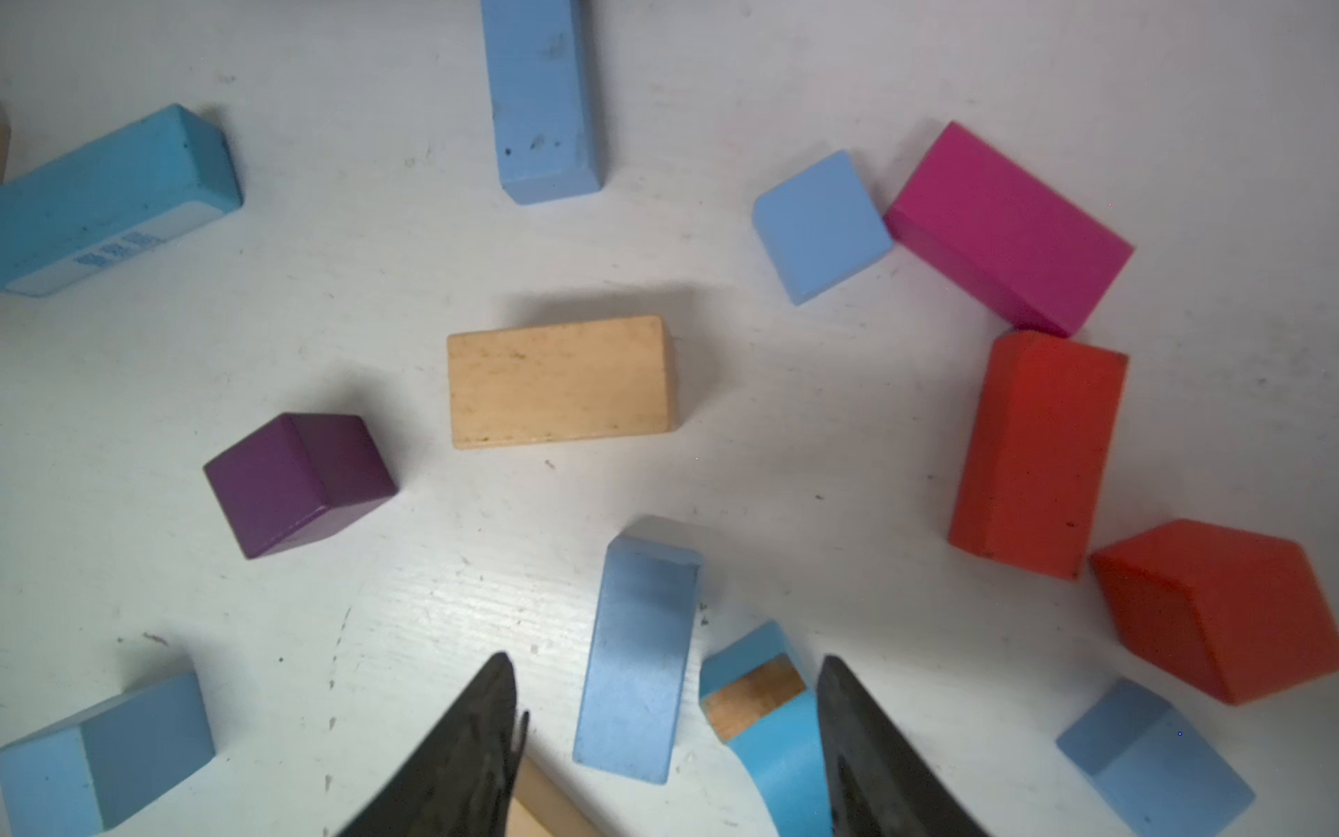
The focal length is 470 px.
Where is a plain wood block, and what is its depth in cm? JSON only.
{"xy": [569, 381], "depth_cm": 12.5}
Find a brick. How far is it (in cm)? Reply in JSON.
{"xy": [973, 213], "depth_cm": 13.2}
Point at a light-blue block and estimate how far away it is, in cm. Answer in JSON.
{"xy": [146, 184], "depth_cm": 15.2}
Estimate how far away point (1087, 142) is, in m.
0.144
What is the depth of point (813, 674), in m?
0.148
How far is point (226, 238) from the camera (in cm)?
16.5
